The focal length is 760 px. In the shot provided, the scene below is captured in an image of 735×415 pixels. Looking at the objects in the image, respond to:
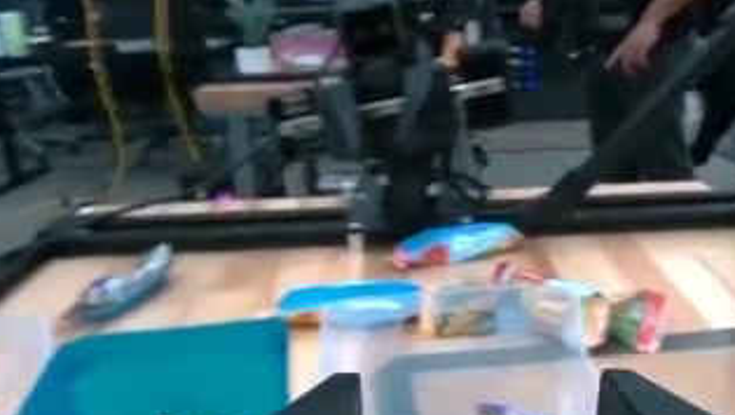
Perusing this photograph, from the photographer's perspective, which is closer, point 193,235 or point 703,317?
point 703,317

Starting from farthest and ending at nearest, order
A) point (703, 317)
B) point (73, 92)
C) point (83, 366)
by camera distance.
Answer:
1. point (73, 92)
2. point (703, 317)
3. point (83, 366)

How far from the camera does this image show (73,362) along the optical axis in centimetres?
42.0

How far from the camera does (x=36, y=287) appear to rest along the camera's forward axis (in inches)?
27.73

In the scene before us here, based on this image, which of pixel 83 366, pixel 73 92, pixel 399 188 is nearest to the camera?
pixel 83 366

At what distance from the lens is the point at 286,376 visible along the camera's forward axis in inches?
17.06

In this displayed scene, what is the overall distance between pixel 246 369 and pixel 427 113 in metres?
0.239

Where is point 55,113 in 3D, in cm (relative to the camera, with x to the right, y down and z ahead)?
(-162.9, -48.0, 413.8)

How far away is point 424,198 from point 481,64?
19.9 cm

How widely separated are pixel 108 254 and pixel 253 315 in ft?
0.799

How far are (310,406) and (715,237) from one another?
0.716 m

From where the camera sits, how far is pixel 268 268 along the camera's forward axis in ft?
2.356

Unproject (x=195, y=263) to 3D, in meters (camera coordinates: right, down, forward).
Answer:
(-0.165, 0.056, 0.745)

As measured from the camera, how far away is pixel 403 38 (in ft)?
1.911

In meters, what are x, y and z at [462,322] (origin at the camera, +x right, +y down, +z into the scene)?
(0.070, 0.085, 0.551)

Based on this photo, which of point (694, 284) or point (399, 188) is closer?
point (694, 284)

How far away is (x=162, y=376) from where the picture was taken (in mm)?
432

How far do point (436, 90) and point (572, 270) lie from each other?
0.213 m

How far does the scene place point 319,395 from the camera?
0.095m

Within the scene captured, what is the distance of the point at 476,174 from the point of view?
771 mm

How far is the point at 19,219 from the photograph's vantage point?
3.551m

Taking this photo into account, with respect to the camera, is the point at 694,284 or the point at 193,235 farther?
the point at 193,235

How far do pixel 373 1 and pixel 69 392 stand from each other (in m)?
0.340
